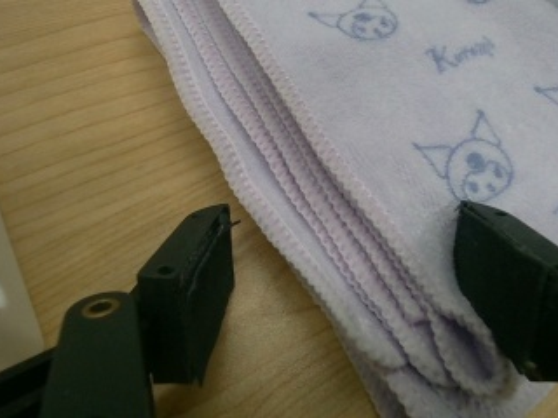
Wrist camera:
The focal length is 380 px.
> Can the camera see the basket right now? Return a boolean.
False
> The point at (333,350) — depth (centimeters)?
10.0
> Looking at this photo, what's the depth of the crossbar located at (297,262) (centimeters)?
Not in frame
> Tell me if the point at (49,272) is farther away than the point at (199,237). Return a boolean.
True
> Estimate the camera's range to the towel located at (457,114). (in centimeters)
9.6
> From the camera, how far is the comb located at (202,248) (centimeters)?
No comb visible
